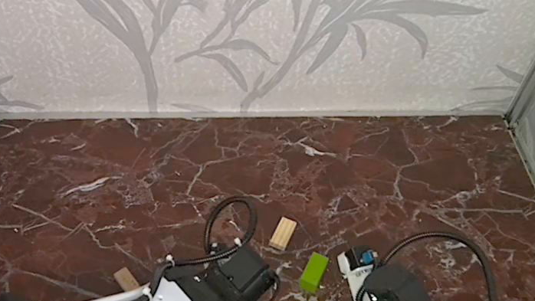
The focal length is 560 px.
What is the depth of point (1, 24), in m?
1.096
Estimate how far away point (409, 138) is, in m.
1.210
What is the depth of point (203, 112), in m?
1.279
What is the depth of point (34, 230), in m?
1.054
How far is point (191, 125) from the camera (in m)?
1.230
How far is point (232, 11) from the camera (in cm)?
108.8
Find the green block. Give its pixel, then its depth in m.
(313, 270), 0.979 m
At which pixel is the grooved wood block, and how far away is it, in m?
(286, 227), 1.041 m
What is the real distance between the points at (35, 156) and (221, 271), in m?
0.629
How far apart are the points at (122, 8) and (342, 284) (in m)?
0.654
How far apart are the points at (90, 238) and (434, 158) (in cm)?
71.2
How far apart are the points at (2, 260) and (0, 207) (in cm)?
12.1
